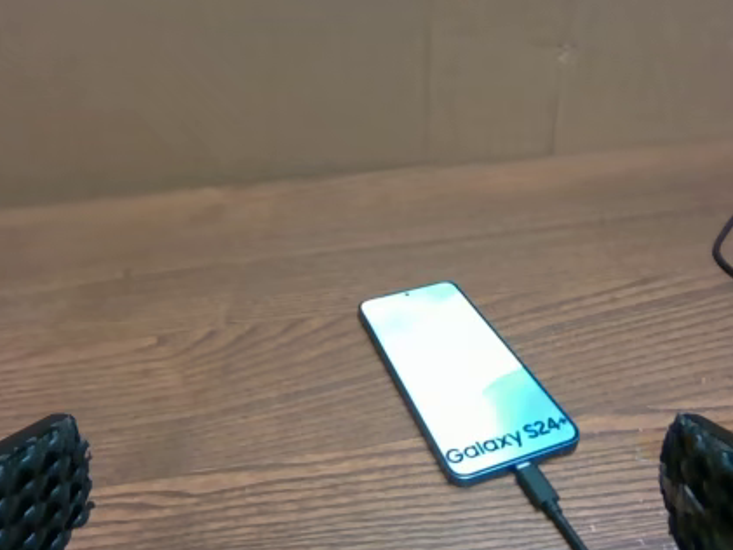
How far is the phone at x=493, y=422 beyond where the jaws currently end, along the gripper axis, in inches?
6.3 in.
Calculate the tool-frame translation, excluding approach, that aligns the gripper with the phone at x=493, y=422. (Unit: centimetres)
Right 7.3 cm, down 14.5 cm.
